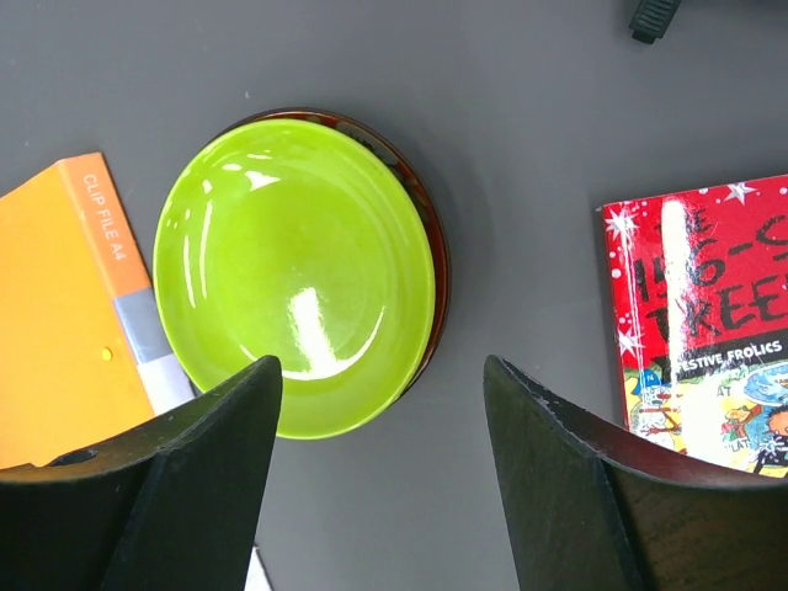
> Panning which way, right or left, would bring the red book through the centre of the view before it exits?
Right.
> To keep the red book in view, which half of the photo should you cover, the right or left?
Left.
